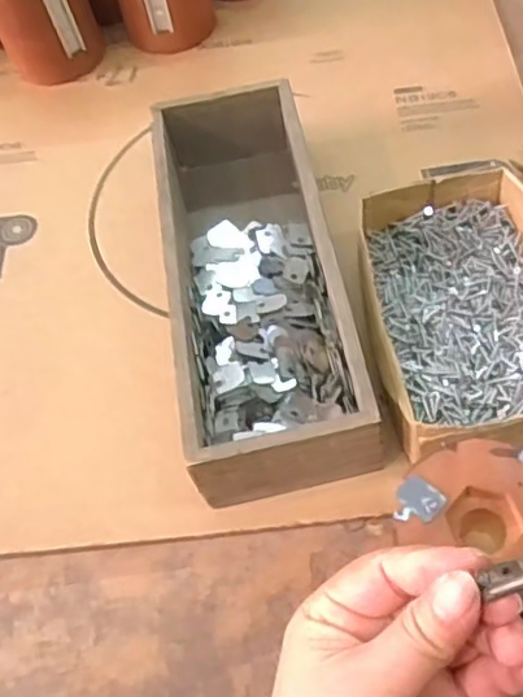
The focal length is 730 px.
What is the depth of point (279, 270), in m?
0.433
